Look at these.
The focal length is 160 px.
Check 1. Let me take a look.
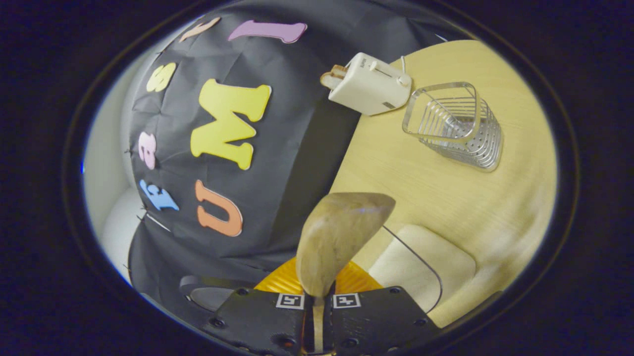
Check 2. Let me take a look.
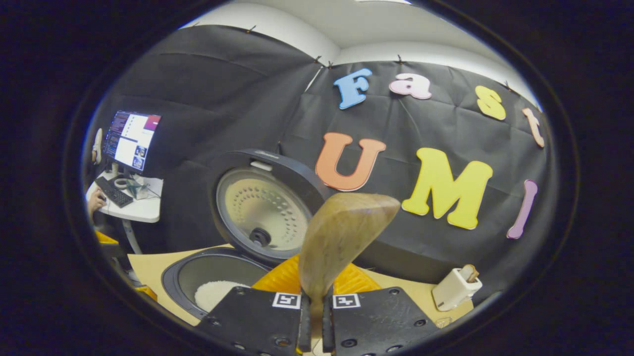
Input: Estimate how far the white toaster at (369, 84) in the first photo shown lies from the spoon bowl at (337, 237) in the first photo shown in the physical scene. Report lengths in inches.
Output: About 14.6 inches.
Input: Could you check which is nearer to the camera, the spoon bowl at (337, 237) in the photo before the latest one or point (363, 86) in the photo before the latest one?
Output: The nearer one is the spoon bowl at (337, 237) in the photo before the latest one.
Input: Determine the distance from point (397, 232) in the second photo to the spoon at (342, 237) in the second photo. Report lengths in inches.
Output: ~25.5 inches
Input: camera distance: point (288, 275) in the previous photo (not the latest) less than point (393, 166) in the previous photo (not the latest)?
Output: Yes
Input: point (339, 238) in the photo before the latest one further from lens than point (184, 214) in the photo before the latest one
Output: No
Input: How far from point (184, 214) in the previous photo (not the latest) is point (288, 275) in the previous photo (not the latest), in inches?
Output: Around 38.1 inches.
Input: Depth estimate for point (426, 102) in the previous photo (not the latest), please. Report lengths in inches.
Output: About 9.9 inches.
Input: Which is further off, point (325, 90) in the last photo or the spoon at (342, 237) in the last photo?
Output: Point (325, 90) in the last photo.
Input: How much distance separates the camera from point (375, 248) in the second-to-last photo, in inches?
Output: Around 13.1 inches.
